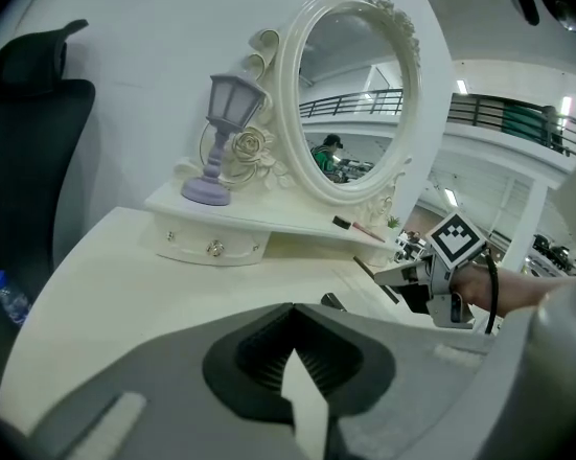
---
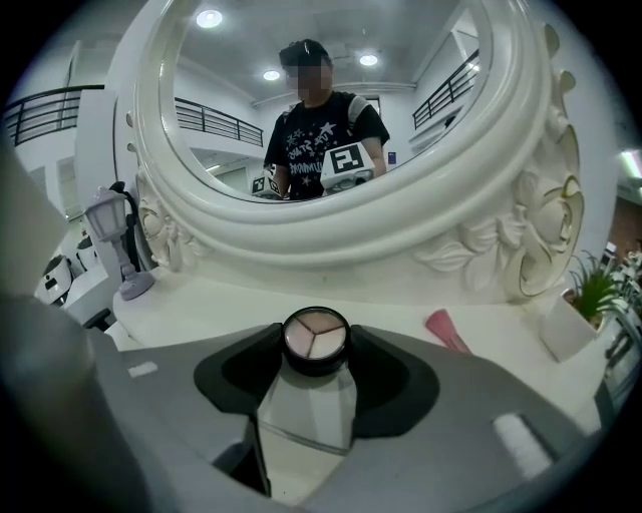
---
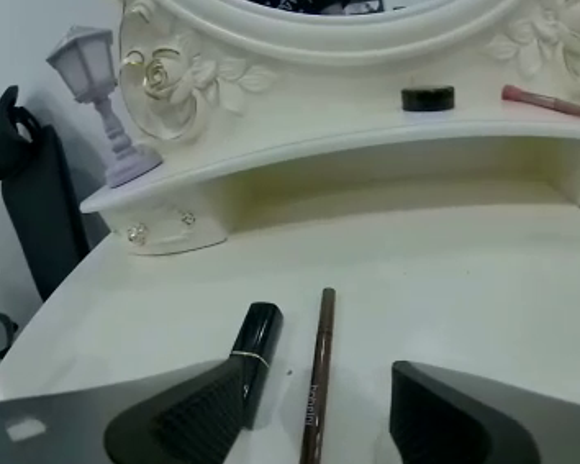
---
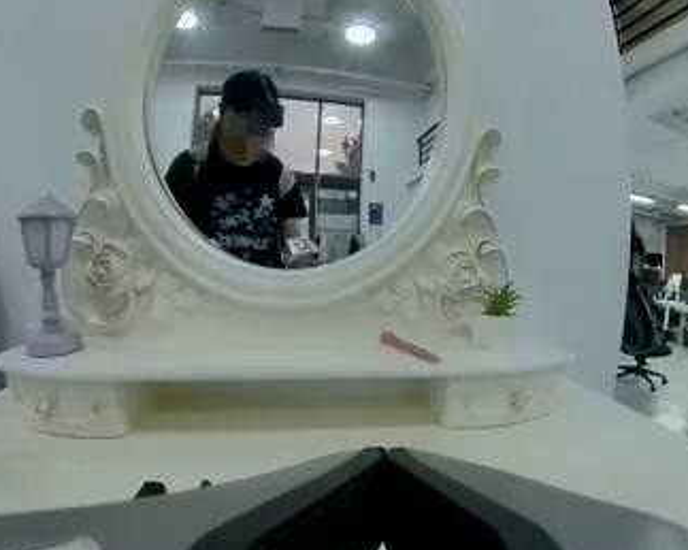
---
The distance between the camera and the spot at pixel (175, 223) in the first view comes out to 0.179 m.
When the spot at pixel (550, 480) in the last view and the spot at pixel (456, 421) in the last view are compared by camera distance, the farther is the spot at pixel (456, 421) in the last view.
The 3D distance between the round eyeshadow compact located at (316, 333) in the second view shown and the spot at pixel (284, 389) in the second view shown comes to 0.044 m.
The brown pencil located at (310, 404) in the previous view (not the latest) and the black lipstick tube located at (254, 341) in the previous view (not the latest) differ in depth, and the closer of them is the brown pencil.
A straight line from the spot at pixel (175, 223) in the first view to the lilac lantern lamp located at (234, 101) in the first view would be 0.168 m long.
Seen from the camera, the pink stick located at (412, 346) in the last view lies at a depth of 0.375 m.
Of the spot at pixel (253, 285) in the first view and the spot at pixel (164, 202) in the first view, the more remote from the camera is the spot at pixel (253, 285) in the first view.
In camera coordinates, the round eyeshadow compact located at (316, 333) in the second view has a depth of 0.095 m.
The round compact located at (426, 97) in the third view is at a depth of 0.181 m.
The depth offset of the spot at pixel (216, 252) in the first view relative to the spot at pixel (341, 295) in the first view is -0.086 m.
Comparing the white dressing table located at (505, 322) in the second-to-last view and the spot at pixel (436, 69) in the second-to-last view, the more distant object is the spot at pixel (436, 69) in the second-to-last view.
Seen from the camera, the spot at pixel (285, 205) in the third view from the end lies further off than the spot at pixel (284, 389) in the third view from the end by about 0.037 m.
